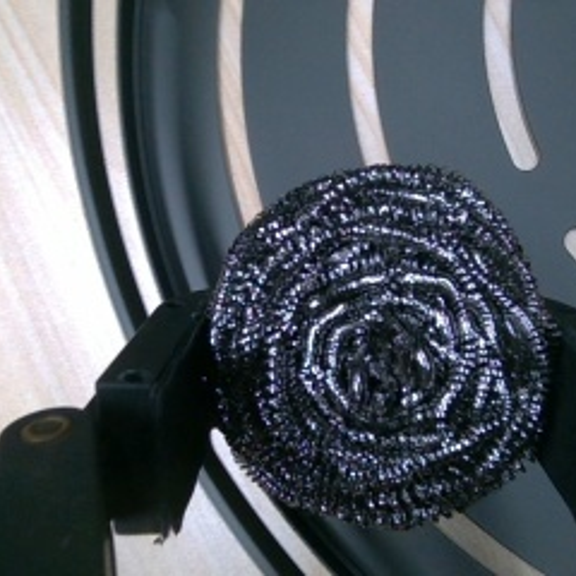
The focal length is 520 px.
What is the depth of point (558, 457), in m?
0.077
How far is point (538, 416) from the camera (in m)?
0.071
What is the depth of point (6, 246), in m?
0.168
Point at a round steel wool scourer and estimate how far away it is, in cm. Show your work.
Location: (385, 330)
Endpoints: (368, 169), (401, 527)
Size in pixels = √((401 - 368)² + (527 - 169)²) = 360 px
Real size ≈ 4.9 cm
Depth = focal length × real size / size in pixels = 520 × 4.9 / 360 = 7.1 cm
